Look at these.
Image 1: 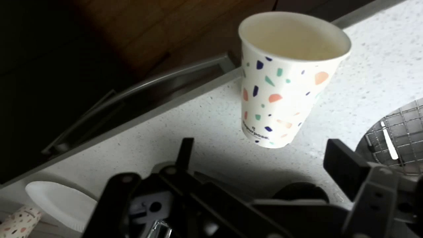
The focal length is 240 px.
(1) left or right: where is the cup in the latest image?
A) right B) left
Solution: A
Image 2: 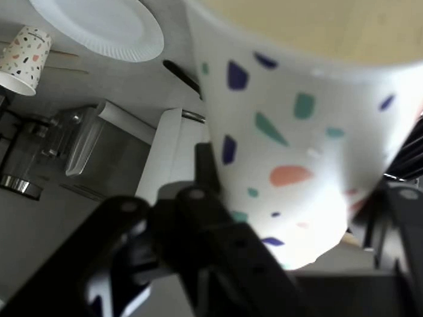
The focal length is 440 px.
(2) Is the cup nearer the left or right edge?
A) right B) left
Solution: B
